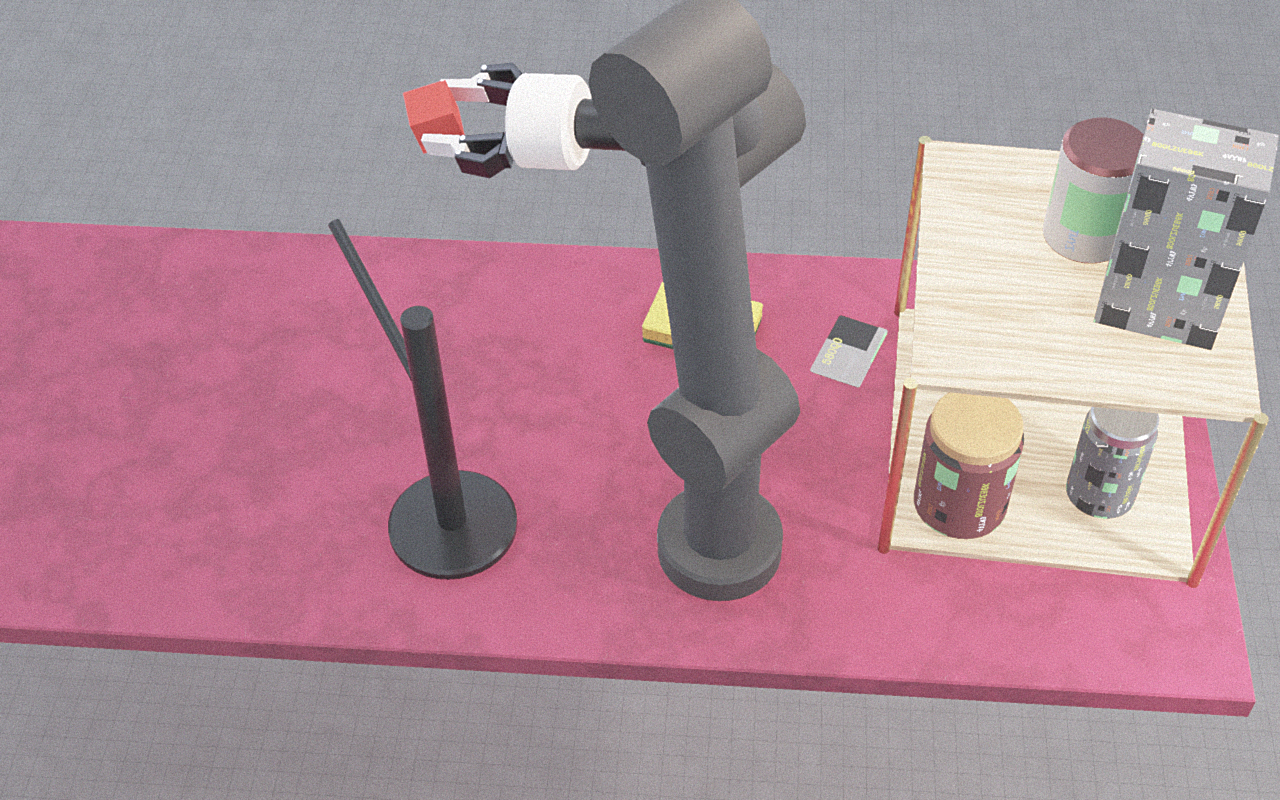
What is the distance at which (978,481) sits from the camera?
150.0cm

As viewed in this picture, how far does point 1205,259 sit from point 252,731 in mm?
1424

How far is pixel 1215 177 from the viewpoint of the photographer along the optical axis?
128.4 centimetres

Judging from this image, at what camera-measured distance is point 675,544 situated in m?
1.543

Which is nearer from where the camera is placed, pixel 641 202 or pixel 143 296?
pixel 143 296

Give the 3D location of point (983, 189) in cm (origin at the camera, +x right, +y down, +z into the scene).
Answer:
(31.4, -19.2, 154.3)

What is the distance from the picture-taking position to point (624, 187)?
289.5 centimetres

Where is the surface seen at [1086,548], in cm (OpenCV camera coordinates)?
(41.4, 13.8, 156.6)

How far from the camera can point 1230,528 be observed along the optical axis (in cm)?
241.7

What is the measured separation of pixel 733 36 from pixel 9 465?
2.962 ft

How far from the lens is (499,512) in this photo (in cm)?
159.6

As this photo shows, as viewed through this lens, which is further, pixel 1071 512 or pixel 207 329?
pixel 207 329

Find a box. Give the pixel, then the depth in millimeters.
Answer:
[1186, 227], 1325 millimeters

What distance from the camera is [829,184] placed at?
9.486ft

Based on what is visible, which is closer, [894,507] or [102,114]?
[894,507]

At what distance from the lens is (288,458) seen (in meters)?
1.660

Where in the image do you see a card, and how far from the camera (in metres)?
(849, 351), 1.736 metres

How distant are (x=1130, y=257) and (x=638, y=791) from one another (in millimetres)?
1089

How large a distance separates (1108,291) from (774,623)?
1.364 feet
